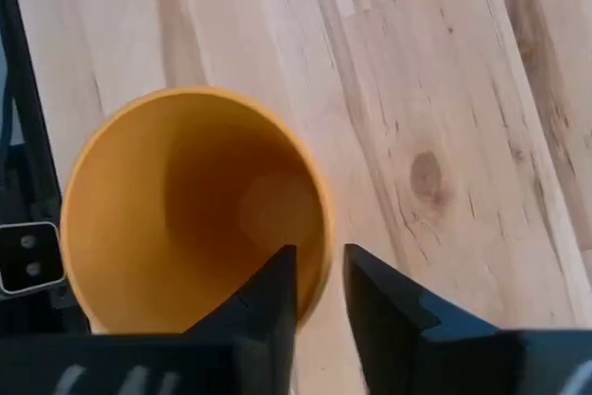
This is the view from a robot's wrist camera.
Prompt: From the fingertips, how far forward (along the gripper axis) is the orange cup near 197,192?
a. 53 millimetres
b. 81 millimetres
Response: a

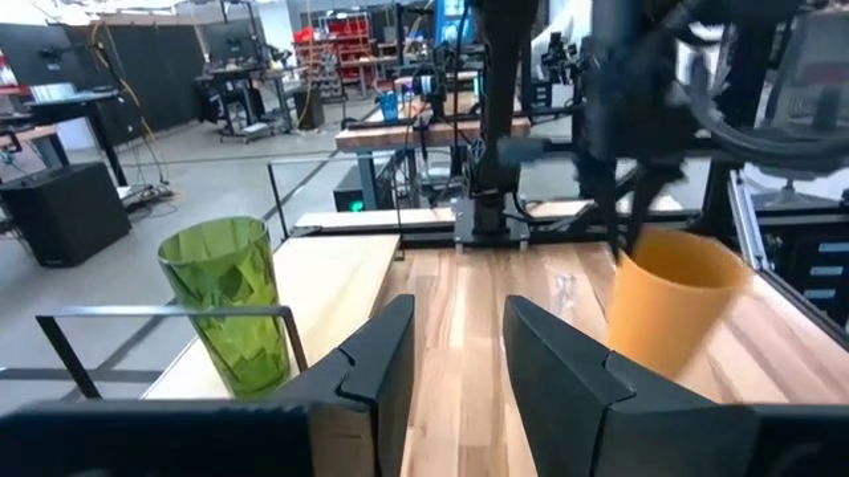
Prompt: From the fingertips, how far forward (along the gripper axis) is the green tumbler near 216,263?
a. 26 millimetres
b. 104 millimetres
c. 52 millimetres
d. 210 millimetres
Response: d

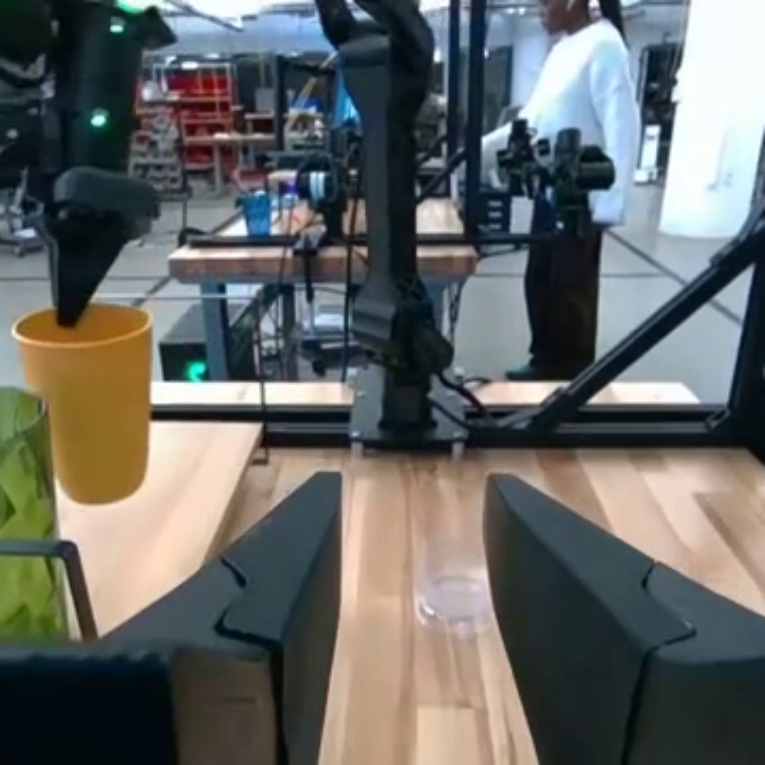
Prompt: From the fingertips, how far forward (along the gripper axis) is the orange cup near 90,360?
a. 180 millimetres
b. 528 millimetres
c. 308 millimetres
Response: c

